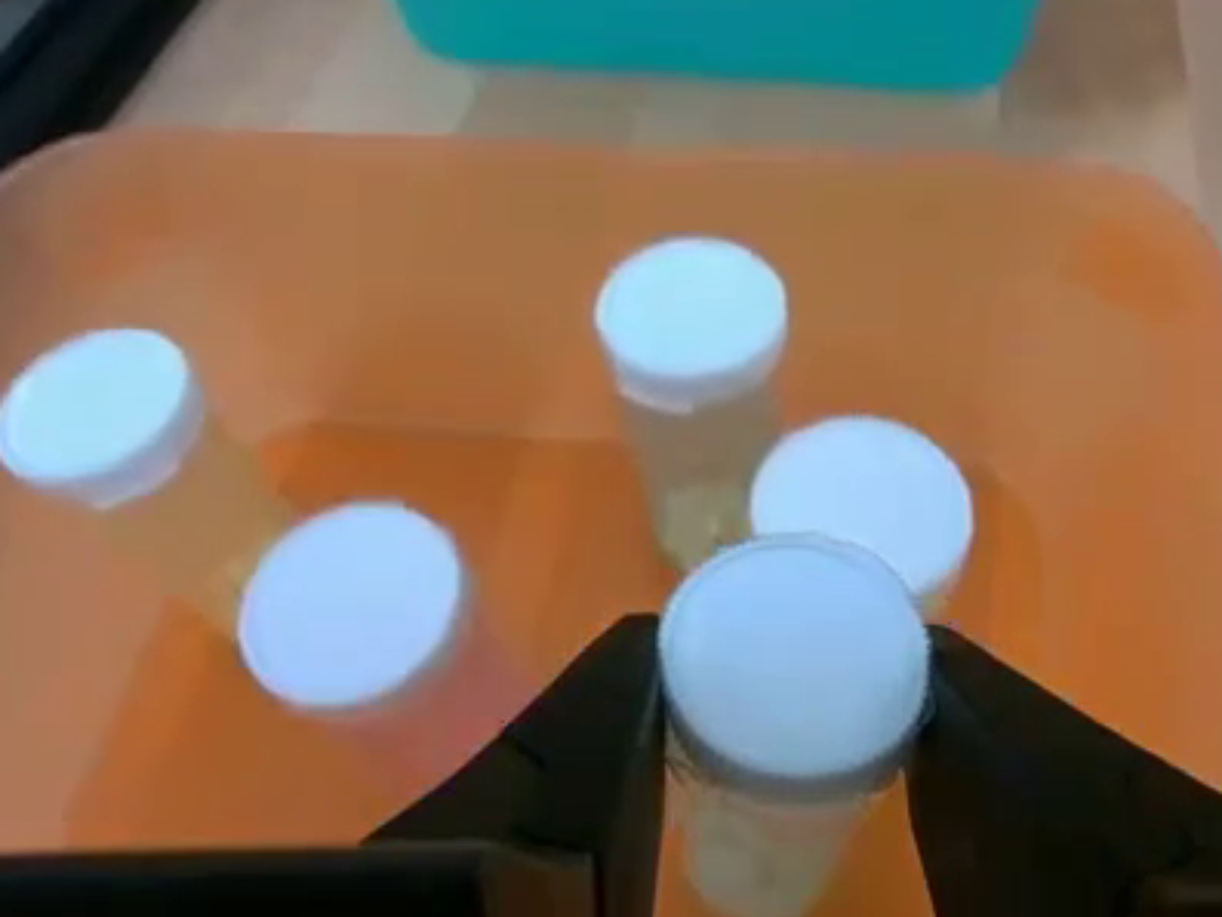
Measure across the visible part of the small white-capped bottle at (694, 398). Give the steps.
Actual size ~ 2.2 cm
Endpoints: (622, 419), (771, 378)
Size in the image = sqrt((771 - 622)**2 + (419 - 378)**2) = 155 px
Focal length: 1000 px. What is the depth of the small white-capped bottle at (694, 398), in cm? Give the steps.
Depth = focal length * actual size / size in the image = 1000 * 2.2 / 155 = 14.2 cm
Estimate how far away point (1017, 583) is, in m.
0.179
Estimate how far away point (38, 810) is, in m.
0.155
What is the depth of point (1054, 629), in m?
0.174
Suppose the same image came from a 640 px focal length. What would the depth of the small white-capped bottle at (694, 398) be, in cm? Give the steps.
Depth = focal length * actual size / size in the image = 640 * 2.2 / 155 = 9.1 cm
